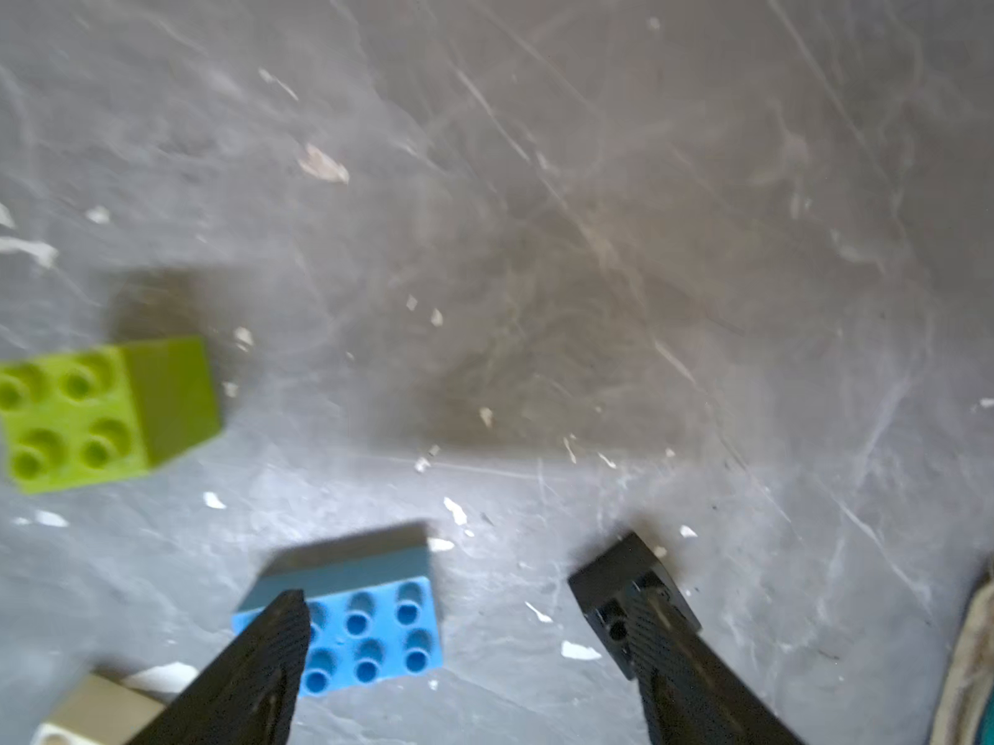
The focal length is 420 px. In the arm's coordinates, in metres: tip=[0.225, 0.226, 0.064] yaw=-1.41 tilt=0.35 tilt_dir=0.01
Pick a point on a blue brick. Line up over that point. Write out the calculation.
Blue brick: at (369, 598)
Spot straight below the gripper: (452, 496)
Offset right in the image ~ -0.029 m
Offset up in the image ~ -0.026 m
Image right, in the arm's axes = (cos(yaw), sin(yaw)) = (cos(-1.41), sin(-1.41)) = (0.160, -0.987)
Image up, in the arm's axes = (-sin(yaw), cos(yaw)) = (0.987, 0.160)
Move = offset right * image right + offset up * image up = -0.029 * (0.160, -0.987) + (-0.026) * (0.987, 0.160) = (-0.030, 0.024) m
Goal = tip + move = (0.225, 0.226) + (-0.030, 0.024) = (0.195, 0.250) m
Length of the move = sqrt((-0.030)**2 + 0.024**2) = 0.038 m
Lined up to begin with (within 0.02 m)? 0.038 >= 0.02, so no
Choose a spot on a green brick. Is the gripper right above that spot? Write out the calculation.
Green brick: at (100, 412)
Spot straight below the gripper: (452, 496)
Offset right in the image ~ -0.093 m
Offset up in the image ~ 0.039 m
Image right, in the arm's axes = (cos(yaw), sin(yaw)) = (cos(-1.41), sin(-1.41)) = (0.160, -0.987)
Image up, in the arm's axes = (-sin(yaw), cos(yaw)) = (0.987, 0.160)
Move = offset right * image right + offset up * image up = -0.093 * (0.160, -0.987) + 0.039 * (0.987, 0.160) = (0.024, 0.098) m
Goal = tip + move = (0.225, 0.226) + (0.024, 0.098) = (0.249, 0.324) m
Length of the move = sqrt(0.024**2 + 0.098**2) = 0.101 m
Lined up (within 0.02 m)? 0.101 >= 0.02, so no
